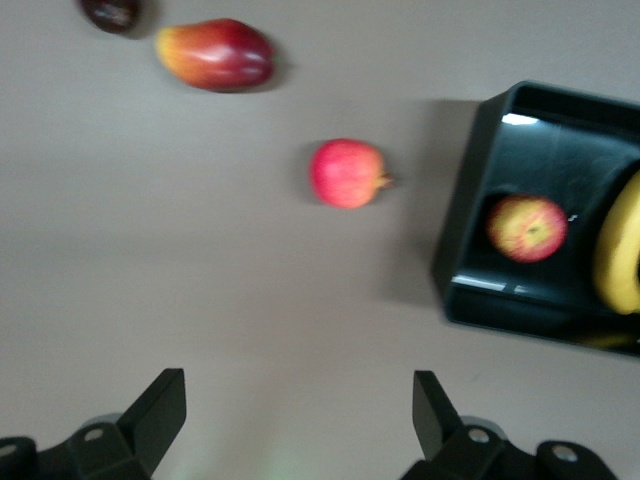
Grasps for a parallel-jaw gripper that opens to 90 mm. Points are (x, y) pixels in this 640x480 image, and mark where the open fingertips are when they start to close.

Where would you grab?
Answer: [[497, 257], [544, 189]]

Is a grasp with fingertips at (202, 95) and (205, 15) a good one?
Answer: Yes

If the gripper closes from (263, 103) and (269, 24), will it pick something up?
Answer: No

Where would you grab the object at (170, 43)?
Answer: [[215, 11], [223, 100]]

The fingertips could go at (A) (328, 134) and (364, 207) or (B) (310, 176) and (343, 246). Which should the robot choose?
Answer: A

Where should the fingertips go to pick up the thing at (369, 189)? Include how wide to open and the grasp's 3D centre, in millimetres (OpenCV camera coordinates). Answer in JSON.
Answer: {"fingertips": [[306, 181], [386, 162]], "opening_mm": 90, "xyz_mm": [25, -79, 426]}

